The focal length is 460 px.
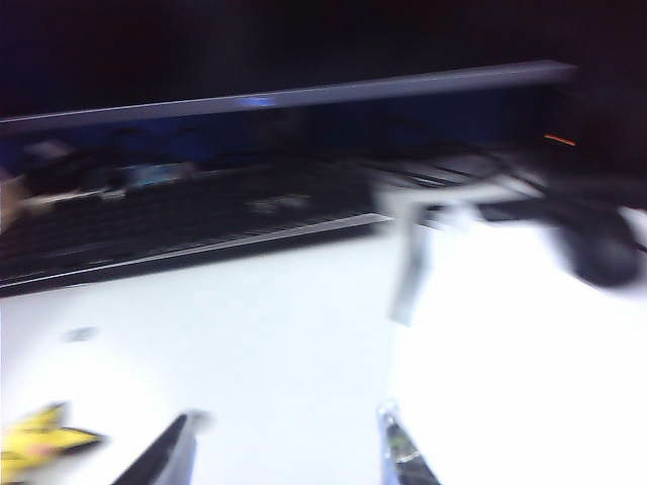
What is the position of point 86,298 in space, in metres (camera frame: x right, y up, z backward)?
(-0.244, -0.058, -0.464)

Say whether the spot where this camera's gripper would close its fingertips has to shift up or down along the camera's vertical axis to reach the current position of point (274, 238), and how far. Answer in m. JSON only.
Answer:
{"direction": "up", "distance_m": 0.039}

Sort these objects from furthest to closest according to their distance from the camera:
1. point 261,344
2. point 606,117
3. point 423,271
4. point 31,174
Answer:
point 31,174, point 606,117, point 423,271, point 261,344

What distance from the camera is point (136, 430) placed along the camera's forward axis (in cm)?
32.2

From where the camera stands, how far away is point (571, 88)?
1.676 feet

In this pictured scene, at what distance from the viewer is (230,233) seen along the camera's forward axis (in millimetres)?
471

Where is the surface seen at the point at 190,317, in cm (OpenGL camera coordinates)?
(-12.6, -7.0, -41.9)

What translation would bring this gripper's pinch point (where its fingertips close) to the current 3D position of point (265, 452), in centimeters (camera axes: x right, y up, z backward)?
(-3.2, -9.8, -20.1)

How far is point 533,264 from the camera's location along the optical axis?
426 mm

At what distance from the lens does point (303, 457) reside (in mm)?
290

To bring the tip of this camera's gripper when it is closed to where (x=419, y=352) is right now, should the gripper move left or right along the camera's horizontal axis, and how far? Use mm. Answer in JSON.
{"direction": "right", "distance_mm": 78}

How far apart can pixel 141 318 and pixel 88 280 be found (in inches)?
4.06

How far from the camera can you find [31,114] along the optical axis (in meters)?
0.49

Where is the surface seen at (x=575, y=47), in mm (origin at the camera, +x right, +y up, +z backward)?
(242, 189, -453)

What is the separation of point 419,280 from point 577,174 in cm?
25.5

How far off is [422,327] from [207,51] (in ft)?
1.08

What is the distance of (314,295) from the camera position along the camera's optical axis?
0.43 m

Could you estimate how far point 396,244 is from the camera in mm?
482

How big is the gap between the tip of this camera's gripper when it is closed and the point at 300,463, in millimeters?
216

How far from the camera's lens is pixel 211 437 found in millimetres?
311

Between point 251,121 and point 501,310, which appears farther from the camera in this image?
point 251,121

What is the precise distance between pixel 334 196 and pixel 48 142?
0.36 metres

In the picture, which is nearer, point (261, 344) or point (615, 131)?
point (261, 344)

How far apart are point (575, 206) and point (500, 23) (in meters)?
0.20

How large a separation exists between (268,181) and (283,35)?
6.33 inches

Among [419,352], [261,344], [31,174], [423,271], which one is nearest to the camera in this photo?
[419,352]

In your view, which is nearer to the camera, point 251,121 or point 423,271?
point 423,271
